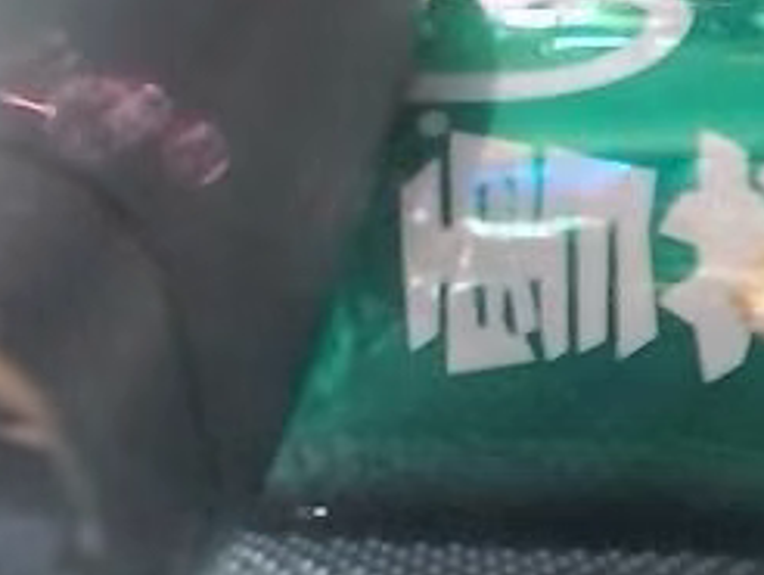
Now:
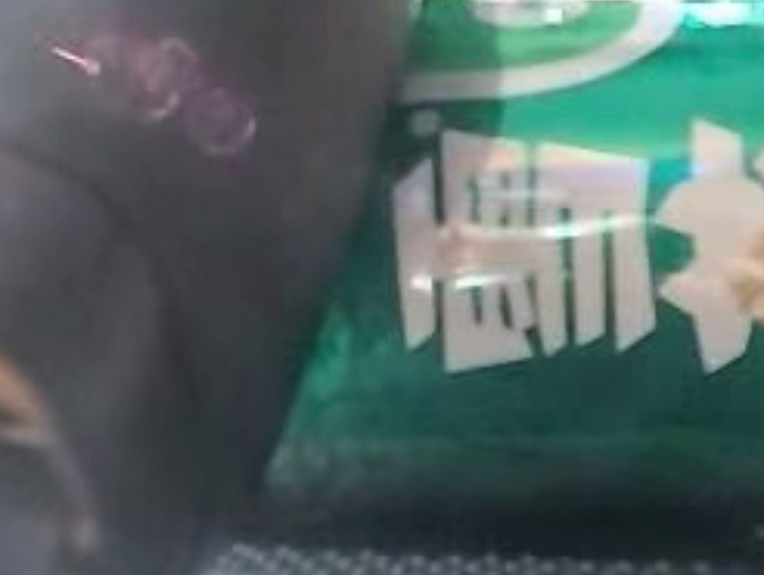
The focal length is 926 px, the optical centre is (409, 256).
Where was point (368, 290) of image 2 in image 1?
moved
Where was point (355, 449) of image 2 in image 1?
moved
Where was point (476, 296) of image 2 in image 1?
moved
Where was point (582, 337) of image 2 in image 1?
moved
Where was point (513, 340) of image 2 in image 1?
moved
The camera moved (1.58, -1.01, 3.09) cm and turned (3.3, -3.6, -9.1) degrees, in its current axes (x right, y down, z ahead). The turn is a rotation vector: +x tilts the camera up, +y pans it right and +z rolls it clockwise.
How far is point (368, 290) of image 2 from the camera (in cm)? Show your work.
In image 1: it moved, so can't triangulate
Depth ~ 6.6 cm
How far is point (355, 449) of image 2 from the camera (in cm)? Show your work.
In image 1: it moved, so can't triangulate
Depth ~ 6.8 cm
